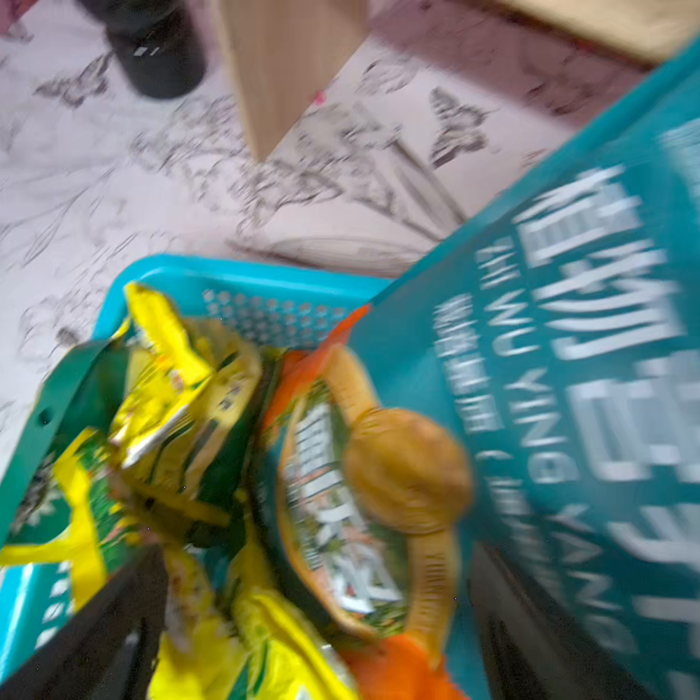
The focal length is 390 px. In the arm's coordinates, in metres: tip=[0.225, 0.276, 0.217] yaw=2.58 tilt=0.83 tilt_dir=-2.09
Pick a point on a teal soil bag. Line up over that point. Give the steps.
Teal soil bag: pixel (641, 333)
Going straight down, the gripper lands at: (333, 538)
Gap right in the image ≈ 0.084 m
Gap up in the image ≈ 0.053 m
Image right, in the arm's axes = (cos(yaw), sin(yaw)) = (cos(2.58), sin(2.58)) = (-0.846, 0.533)
Image up, in the arm's axes = (-sin(yaw), cos(yaw)) = (-0.533, -0.846)
Move = gap right × image right + gap up × image up = 0.084 × (-0.846, 0.533) + 0.053 × (-0.533, -0.846) = (-0.099, 0.000) m
Goal = tip + move = (0.225, 0.276) + (-0.099, 0.000) = (0.126, 0.276) m
Distance to move = √((-0.099)² + 0.000²) = 0.099 m
Lined up before the move (within 0.02 m)? 0.099 ≥ 0.02, so no
